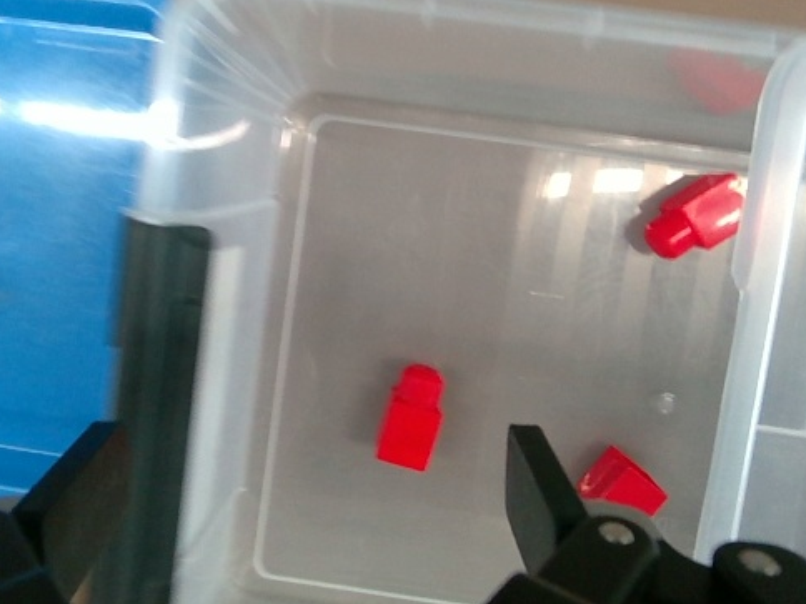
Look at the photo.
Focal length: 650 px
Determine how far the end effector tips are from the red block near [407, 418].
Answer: 22.5 centimetres
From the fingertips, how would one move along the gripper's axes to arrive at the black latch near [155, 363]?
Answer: left 6.5 centimetres / up 0.1 centimetres / forward 7.7 centimetres
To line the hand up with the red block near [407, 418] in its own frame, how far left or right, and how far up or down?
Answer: right 4.0 centimetres / down 7.4 centimetres
